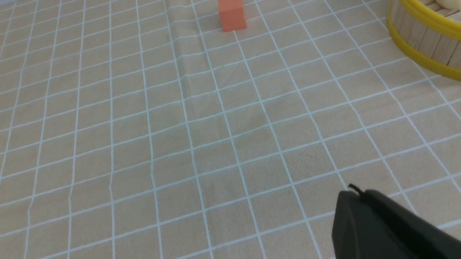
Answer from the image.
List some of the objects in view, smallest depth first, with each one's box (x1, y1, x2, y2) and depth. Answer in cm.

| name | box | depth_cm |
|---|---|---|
| yellow-rimmed basket | [387, 0, 461, 81] | 36.1 |
| orange block | [218, 0, 247, 32] | 46.1 |

